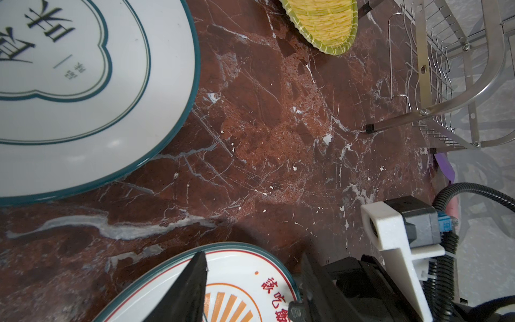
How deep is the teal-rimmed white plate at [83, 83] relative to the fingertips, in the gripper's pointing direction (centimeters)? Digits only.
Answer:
7.6
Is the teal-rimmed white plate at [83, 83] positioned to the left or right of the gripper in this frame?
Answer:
left
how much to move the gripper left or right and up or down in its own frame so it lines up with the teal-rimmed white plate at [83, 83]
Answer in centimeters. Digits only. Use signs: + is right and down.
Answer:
-12.0, -7.6
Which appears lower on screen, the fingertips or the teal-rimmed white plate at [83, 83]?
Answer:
the fingertips
